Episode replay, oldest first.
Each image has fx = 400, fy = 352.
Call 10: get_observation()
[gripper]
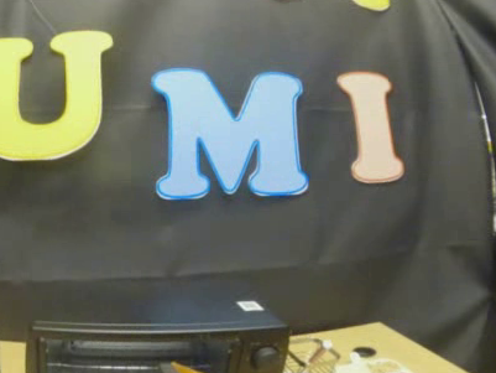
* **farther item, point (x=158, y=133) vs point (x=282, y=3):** point (x=282, y=3)
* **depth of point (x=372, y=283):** 102.4 cm
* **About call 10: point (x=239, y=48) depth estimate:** 94.2 cm
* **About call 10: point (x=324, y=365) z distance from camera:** 58.7 cm
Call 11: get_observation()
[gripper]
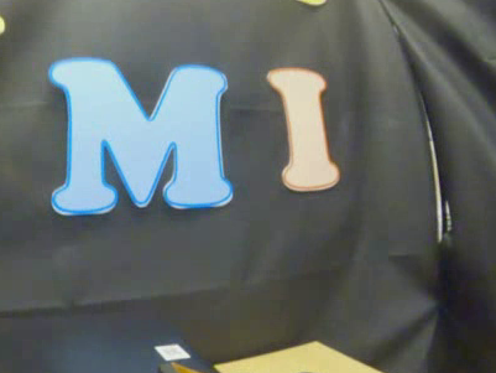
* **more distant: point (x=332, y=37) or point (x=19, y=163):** point (x=332, y=37)
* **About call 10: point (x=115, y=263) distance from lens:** 79.1 cm
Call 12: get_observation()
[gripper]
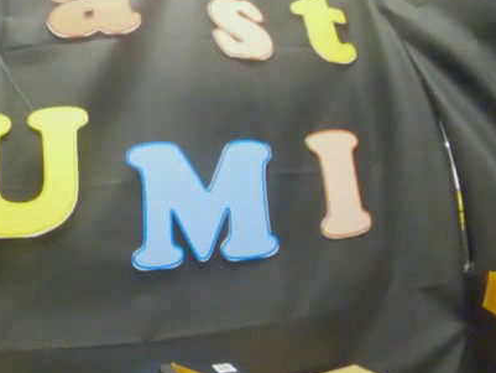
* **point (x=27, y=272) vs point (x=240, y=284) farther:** point (x=240, y=284)
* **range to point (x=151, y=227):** 89.7 cm
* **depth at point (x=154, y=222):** 90.2 cm
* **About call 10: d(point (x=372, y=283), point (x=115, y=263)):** 68.7 cm
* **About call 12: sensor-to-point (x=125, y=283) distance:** 85.0 cm
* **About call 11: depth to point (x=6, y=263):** 58.6 cm
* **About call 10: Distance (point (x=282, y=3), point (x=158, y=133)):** 56.9 cm
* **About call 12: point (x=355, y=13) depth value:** 143.8 cm
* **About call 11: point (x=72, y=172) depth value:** 66.0 cm
